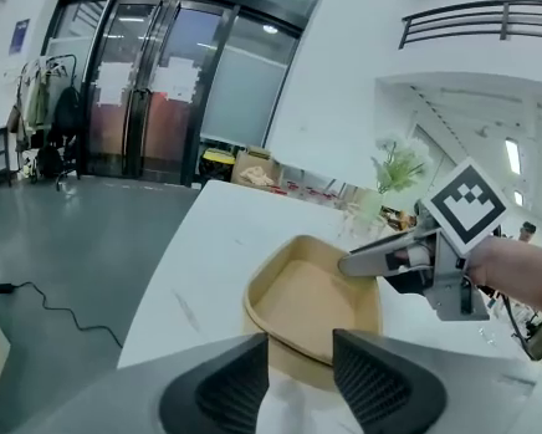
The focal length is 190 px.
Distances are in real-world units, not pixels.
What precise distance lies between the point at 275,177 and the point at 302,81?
1381 mm

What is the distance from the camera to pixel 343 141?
2.67 m

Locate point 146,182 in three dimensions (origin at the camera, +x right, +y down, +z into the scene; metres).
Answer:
(-1.780, -0.526, 2.491)

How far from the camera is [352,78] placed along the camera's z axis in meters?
2.28

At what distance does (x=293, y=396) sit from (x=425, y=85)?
3.80 m

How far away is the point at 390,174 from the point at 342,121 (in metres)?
2.61

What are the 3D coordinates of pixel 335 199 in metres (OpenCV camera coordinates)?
(0.862, -0.249, 2.458)

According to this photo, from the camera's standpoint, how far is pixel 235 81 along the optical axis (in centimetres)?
232.4

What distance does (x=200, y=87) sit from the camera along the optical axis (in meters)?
2.21

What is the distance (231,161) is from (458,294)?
242.4cm

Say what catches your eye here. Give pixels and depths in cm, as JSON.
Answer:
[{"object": "container", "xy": [315, 295], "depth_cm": 20.8}]

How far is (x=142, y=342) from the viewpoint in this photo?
113 mm

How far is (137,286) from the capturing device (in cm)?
108.0

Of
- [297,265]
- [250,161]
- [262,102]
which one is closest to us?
[297,265]

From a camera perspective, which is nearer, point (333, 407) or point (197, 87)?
point (333, 407)

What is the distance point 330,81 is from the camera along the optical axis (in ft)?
7.45

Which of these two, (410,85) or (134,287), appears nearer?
(134,287)

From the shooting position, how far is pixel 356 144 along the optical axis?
2.73 m
